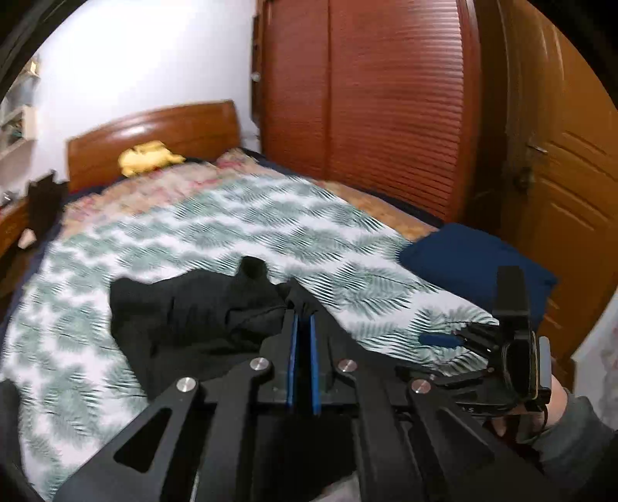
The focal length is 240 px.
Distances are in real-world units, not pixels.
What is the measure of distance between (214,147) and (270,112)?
54.7cm

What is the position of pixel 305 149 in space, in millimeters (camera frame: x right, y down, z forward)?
(-7, -602, 1236)

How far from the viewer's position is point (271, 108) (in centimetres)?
139.8

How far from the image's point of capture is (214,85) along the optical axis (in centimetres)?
148.6

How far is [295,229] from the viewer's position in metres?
0.674

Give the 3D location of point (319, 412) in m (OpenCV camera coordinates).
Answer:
(0.004, 0.051, 0.065)

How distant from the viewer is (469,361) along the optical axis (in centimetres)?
27.3

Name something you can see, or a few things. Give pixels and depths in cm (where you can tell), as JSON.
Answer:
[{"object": "leaf-print bedspread", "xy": [240, 232], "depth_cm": 67.1}, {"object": "folded navy cloth", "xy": [475, 259], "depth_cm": 40.4}, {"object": "wooden headboard", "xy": [155, 135], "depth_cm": 133.9}, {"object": "yellow soft toy", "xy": [149, 156], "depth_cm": 124.6}, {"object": "black garment", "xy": [185, 317]}, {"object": "slatted wardrobe", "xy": [386, 97], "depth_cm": 71.1}]

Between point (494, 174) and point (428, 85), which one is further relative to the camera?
point (494, 174)

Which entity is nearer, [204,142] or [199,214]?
[199,214]

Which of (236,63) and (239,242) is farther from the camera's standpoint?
(236,63)

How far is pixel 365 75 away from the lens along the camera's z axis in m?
0.735

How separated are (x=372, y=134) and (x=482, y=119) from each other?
455mm

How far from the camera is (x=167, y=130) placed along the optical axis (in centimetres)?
138.7

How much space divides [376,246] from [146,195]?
50.02 inches

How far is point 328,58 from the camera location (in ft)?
2.721

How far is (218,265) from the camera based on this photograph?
1.767 ft

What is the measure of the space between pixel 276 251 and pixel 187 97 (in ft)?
5.784
